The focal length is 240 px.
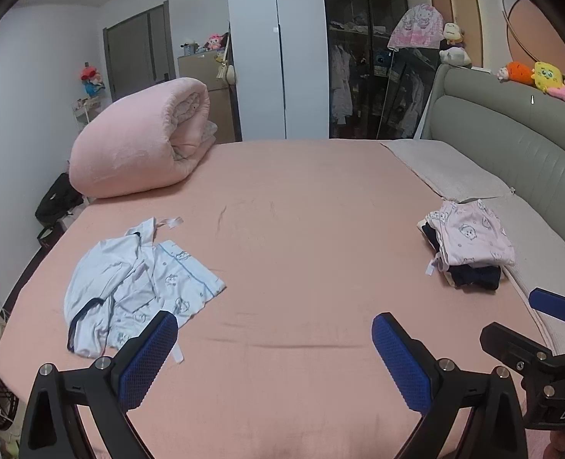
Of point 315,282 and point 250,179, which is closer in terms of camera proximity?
point 315,282

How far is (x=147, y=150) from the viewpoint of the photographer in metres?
0.669

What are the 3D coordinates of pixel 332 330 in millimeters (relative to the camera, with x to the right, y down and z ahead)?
(85, 169, 363)

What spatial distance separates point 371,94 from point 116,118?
185.2cm

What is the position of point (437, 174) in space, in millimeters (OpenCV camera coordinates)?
(649, -240, 815)

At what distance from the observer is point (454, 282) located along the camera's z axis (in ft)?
1.332

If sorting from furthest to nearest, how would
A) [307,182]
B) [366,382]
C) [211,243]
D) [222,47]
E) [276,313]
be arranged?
[222,47]
[307,182]
[211,243]
[276,313]
[366,382]

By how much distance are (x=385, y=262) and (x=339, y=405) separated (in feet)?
1.057

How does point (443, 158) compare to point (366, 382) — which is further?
point (443, 158)

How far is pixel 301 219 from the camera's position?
62.3 cm

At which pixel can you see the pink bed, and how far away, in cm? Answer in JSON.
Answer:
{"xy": [296, 220], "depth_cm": 62.0}

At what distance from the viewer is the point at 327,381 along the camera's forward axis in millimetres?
292

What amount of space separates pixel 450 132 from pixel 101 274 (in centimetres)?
161.1

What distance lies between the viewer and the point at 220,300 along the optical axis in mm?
423

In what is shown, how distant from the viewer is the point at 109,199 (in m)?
0.825

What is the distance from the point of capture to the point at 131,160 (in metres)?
0.672

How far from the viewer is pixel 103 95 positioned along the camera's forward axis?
1.622 metres

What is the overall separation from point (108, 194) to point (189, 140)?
41.0cm
